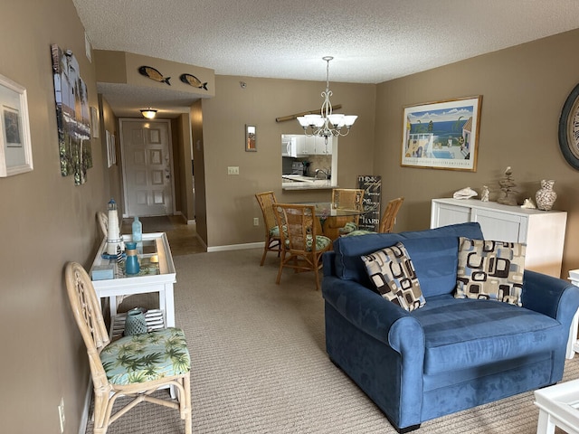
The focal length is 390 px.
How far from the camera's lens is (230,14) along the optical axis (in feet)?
10.2

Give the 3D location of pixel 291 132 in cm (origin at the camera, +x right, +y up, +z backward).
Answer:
(3, 130, -607)

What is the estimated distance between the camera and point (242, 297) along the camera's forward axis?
159 inches

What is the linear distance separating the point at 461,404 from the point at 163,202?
811 cm

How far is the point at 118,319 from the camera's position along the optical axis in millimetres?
2604

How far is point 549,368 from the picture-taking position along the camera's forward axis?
7.76 feet

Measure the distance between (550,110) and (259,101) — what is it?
3659mm

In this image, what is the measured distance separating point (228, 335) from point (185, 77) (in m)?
3.30

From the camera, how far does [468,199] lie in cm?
453

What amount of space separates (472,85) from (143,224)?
6.31 meters

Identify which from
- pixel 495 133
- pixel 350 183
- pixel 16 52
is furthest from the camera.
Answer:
pixel 350 183

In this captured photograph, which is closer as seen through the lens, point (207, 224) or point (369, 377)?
point (369, 377)

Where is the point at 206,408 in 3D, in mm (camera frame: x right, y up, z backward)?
(-477, -1102, -2268)

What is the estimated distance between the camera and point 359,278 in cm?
253

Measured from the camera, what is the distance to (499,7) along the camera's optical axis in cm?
299

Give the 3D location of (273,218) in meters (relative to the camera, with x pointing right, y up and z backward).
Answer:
(-0.23, -0.02, -5.66)

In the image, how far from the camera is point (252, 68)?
16.9 ft

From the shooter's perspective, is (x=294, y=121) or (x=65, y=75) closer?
(x=65, y=75)

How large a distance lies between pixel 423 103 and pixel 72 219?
4.60m

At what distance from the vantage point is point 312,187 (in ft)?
20.6

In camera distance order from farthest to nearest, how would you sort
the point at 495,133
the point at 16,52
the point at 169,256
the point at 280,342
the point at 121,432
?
1. the point at 495,133
2. the point at 280,342
3. the point at 169,256
4. the point at 121,432
5. the point at 16,52

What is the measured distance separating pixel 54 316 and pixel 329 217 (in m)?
3.35

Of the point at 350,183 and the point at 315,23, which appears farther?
the point at 350,183
